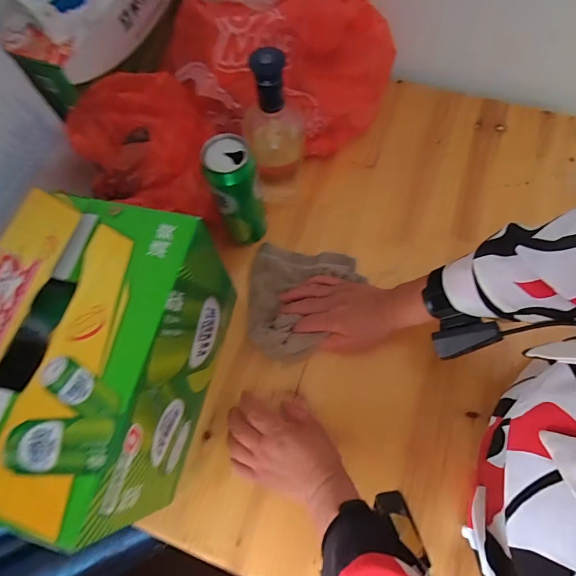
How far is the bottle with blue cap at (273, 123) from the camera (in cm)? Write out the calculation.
Edge pixels: (252, 52), (291, 194)
Real size ≈ 20.1 cm
Size in the image = √((291 - 252)² + (194 - 52)²) = 147 px
Focal length ≈ 380 px
Depth = focal length × real size / size in the image = 380 × 20.1 / 147 = 52.0 cm
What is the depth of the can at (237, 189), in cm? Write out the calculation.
Edge pixels: (215, 135), (259, 240)
Real size ≈ 15.3 cm
Size in the image = √((259 - 215)² + (240 - 135)²) = 114 px
Depth = focal length × real size / size in the image = 380 × 15.3 / 114 = 51.0 cm
